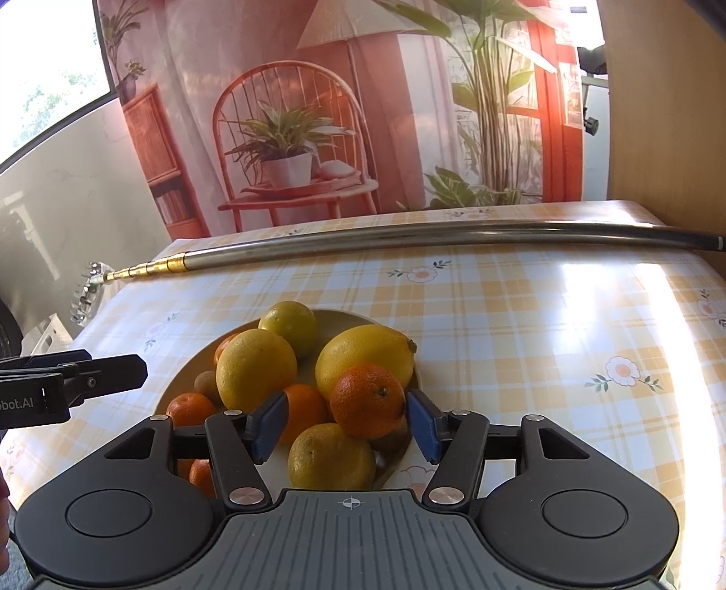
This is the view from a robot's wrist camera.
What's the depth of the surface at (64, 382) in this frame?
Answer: 11.2 cm
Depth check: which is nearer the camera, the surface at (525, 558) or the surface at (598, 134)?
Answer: the surface at (525, 558)
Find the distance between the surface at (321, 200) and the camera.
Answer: 82.8 cm
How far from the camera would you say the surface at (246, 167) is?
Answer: 81.3 cm
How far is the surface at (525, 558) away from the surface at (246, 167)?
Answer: 93.9 cm
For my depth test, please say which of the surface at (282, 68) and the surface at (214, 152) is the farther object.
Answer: the surface at (214, 152)
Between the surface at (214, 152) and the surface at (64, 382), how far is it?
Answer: 86.8 cm
